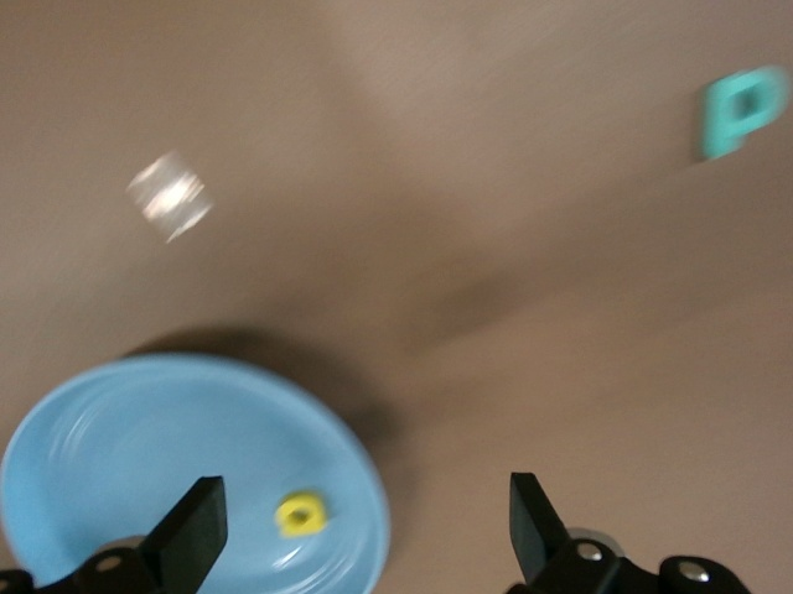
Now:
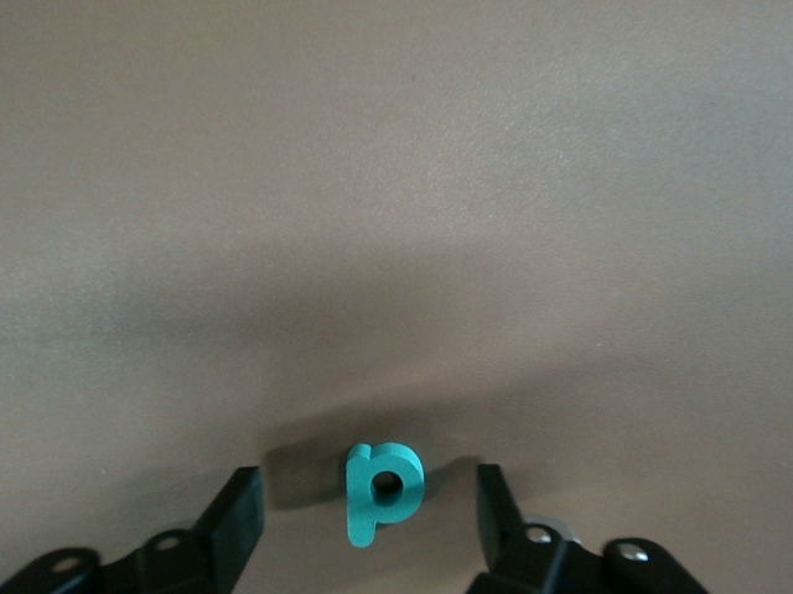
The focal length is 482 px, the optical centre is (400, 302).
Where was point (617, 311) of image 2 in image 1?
out of view
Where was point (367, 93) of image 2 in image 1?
out of view
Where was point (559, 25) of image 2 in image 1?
out of view
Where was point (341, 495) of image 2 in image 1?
[698, 122]
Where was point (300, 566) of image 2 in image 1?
[662, 186]
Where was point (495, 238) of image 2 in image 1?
out of view
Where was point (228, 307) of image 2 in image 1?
out of view
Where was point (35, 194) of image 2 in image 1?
out of view
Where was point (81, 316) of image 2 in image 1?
out of view
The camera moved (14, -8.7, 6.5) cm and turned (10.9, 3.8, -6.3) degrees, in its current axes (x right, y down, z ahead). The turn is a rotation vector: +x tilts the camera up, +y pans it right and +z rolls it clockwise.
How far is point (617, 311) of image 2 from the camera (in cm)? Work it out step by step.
Match in image 1: out of view, so can't triangulate
Estimated depth ≈ 15.2 cm
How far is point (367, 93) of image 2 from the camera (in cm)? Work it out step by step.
Match in image 1: out of view, so can't triangulate
Estimated depth ≈ 14.0 cm
